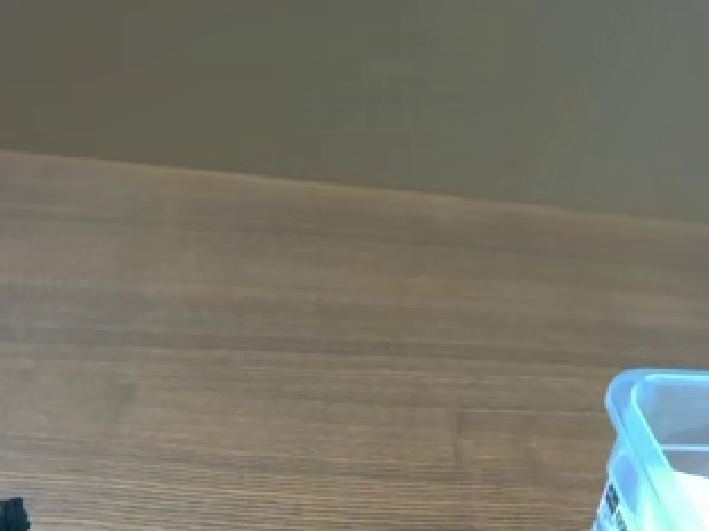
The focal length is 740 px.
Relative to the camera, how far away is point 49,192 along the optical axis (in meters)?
0.557

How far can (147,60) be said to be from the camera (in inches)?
22.55

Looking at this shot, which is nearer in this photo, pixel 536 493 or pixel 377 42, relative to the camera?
pixel 536 493

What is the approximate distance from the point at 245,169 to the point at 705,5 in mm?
380

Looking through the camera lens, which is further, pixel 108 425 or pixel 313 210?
pixel 313 210

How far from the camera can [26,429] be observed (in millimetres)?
343

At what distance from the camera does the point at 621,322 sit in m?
0.483

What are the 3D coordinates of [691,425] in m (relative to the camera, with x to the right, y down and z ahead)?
(0.123, 0.058, 0.263)

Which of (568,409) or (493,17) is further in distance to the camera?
(493,17)

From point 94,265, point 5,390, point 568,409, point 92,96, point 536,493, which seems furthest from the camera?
point 92,96

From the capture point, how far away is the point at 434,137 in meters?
0.603

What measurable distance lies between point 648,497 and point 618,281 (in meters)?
0.330

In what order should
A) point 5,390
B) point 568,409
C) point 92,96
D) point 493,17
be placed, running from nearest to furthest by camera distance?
point 5,390, point 568,409, point 493,17, point 92,96

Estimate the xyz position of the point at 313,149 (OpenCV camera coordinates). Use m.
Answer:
(-0.033, -0.095, 0.610)

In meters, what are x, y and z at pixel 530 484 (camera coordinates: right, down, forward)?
(0.083, 0.103, 0.344)

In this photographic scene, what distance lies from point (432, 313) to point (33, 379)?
230 millimetres

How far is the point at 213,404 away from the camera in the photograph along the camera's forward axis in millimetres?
372

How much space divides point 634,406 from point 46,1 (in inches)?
19.84

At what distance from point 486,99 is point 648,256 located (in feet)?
0.587

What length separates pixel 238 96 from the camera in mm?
587

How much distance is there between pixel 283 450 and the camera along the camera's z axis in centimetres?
34.7

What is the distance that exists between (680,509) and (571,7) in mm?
436

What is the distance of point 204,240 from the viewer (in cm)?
51.9
